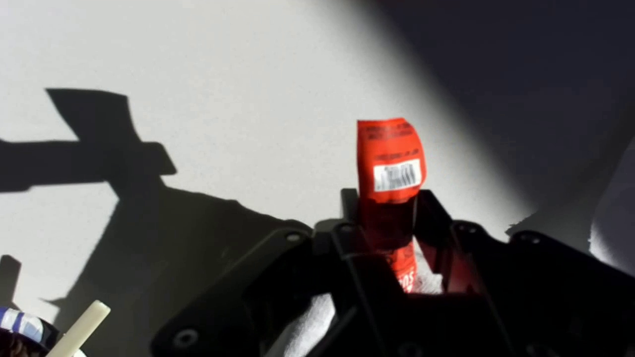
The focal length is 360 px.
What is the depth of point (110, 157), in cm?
24.1
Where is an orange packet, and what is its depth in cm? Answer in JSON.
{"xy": [389, 144], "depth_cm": 14.5}
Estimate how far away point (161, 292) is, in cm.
24.8
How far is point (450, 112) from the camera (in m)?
0.269
